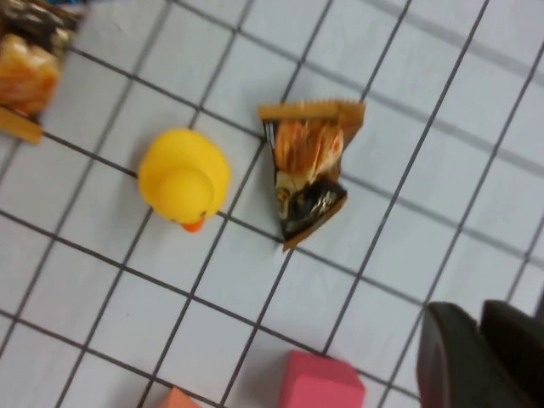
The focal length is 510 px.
How much distance lies between the rubber duck at column 183, row 178 and pixel column 303, row 298, point to point? No need to be exact. Answer: They're about 10 cm apart.
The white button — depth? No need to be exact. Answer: I can't tell, because I don't see any white button.
How far is the snack at column 308, row 167 from where the picture was taken? No need to be exact. Answer: The snack at column 308, row 167 sits about 27 cm away.
